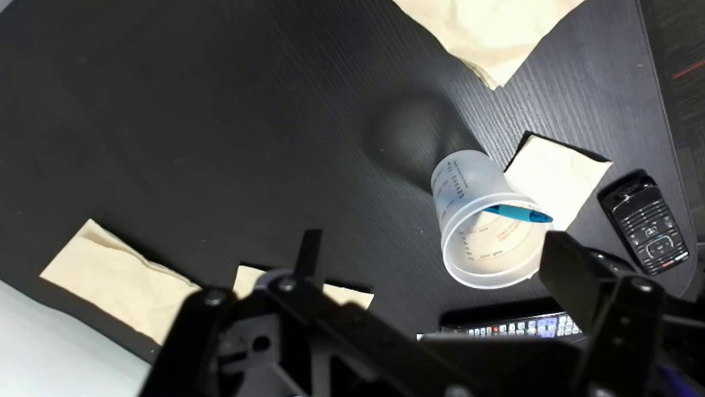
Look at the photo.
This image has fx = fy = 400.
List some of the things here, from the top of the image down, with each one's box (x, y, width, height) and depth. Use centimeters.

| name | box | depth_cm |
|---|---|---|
| beige paper napkin | [394, 0, 190, 90] | 33.9 |
| beige paper napkin | [505, 136, 107, 94] | 42.1 |
| clear plastic measuring cup | [431, 150, 120, 139] | 38.2 |
| black remote control | [599, 170, 90, 106] | 42.4 |
| blue pen | [484, 205, 69, 18] | 32.2 |
| beige paper napkin | [40, 219, 333, 126] | 45.9 |
| black remote control | [440, 298, 142, 40] | 51.0 |

